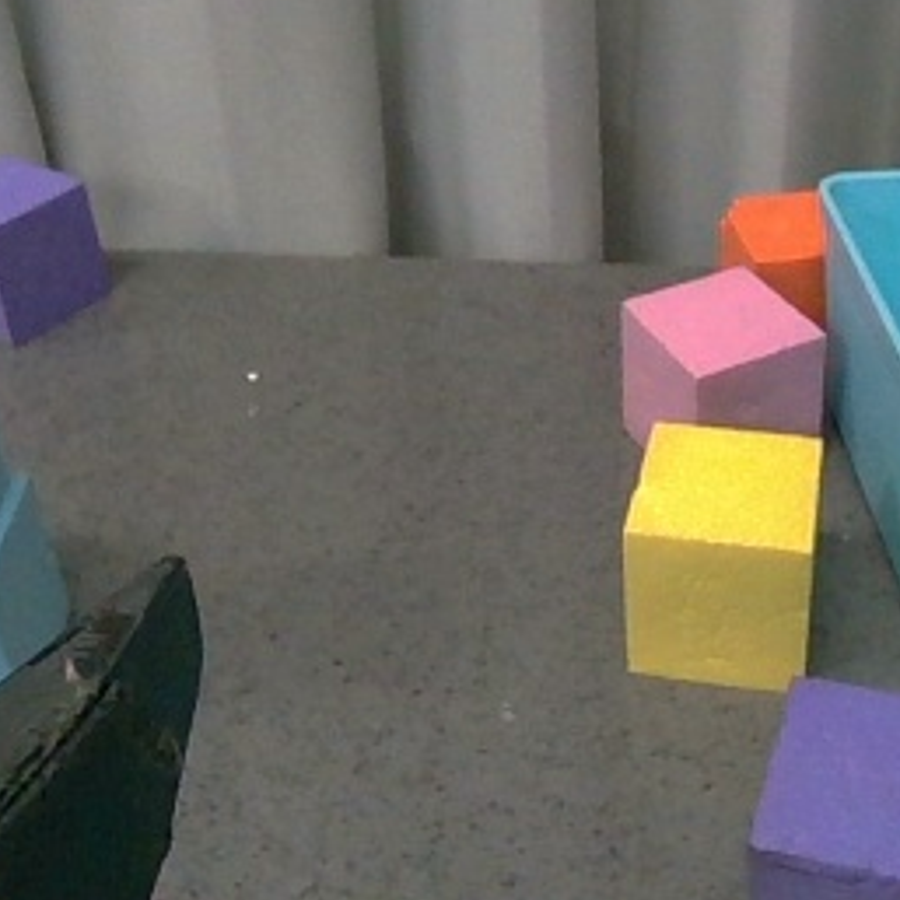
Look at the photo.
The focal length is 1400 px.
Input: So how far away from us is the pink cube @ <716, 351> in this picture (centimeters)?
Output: 51.2 centimeters.
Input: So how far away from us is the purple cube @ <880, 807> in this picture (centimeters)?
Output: 34.1 centimeters.
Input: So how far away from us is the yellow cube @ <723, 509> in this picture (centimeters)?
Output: 43.0 centimeters.
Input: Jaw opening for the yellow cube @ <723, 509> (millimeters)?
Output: 57 millimeters.
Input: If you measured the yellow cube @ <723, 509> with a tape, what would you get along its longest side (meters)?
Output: 0.081 meters.
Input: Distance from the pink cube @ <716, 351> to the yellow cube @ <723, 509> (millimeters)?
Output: 93 millimeters.
